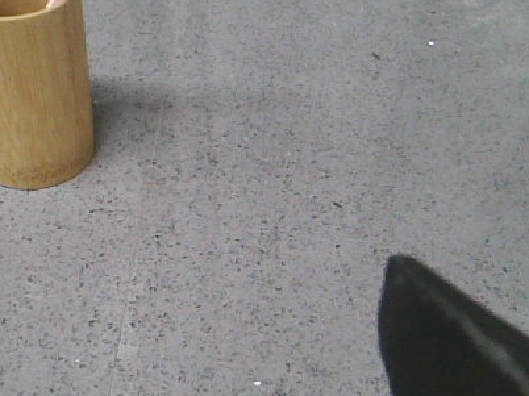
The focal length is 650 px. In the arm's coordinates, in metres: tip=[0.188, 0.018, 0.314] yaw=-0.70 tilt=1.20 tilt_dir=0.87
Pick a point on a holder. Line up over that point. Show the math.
Holder: pixel (17, 71)
Going straight down, the gripper lands: below the picture
Error right in the picture ~ -0.091 m
Error up in the picture ~ 0.218 m
Picture right, in the arm's axes = (cos(yaw), sin(yaw)) = (cos(-0.70), sin(-0.70)) = (0.765, -0.644)
Picture up, in the arm's axes = (-sin(yaw), cos(yaw)) = (0.644, 0.765)
Move = error right * picture right + error up * picture up = -0.091 * (0.765, -0.644) + 0.218 * (0.644, 0.765) = (0.071, 0.225) m
Target = tip + move = (0.188, 0.018) + (0.071, 0.225) = (0.259, 0.243) m
Length of the move = sqrt(0.071**2 + 0.225**2) = 0.236 m
Lined up before moving (within 0.02 m)? 0.236 >= 0.02, so no
